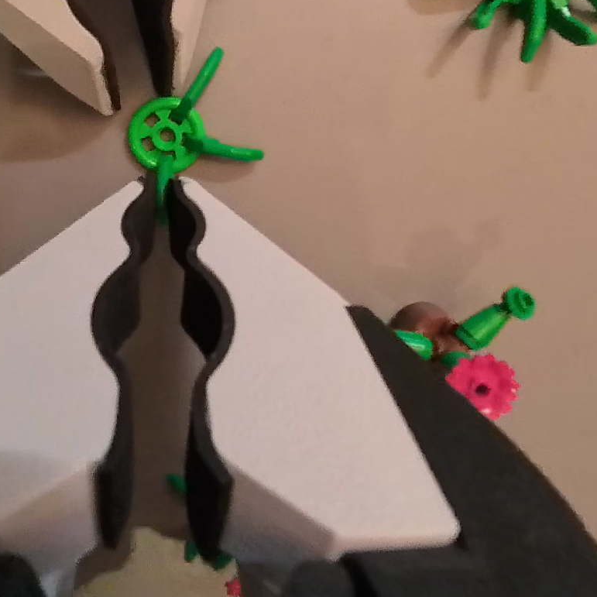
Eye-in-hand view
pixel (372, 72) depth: 0.156 m
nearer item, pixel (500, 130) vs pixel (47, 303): pixel (47, 303)
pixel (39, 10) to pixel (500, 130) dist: 0.114 m
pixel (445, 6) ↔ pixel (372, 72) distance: 0.022 m
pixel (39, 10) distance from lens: 0.104 m
